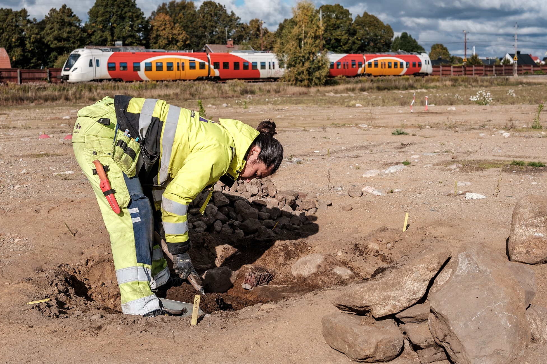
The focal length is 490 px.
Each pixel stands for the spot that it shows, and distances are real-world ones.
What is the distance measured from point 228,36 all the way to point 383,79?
45446 mm

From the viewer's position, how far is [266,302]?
4.12 m

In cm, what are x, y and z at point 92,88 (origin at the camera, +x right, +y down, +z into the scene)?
(-950, -493, 2555)

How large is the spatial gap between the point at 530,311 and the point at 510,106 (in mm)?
18089

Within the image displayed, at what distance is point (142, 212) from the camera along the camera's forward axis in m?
3.47

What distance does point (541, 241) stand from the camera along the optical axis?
404 cm

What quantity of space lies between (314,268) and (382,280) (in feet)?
4.63

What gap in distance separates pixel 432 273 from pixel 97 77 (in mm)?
30379

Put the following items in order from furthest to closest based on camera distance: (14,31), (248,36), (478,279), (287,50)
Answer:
(248,36) → (14,31) → (287,50) → (478,279)

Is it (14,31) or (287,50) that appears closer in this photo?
(287,50)

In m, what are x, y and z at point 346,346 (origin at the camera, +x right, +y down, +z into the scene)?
(0.44, 1.00, 2.95)

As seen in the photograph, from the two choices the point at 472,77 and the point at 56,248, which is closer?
the point at 56,248

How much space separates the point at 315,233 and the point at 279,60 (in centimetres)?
3110

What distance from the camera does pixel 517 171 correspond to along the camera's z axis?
300 inches

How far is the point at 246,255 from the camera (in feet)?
17.7

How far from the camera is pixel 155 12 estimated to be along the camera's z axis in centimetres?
7974

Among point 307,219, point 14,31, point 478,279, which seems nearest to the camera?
point 478,279

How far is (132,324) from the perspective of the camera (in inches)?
133

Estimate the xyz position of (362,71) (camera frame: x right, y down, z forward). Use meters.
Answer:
(7.60, -9.44, 41.49)

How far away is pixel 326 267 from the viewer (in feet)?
14.8

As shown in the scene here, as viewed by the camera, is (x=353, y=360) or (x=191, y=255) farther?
(x=191, y=255)

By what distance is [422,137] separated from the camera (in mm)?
11686

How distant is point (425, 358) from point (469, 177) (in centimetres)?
503
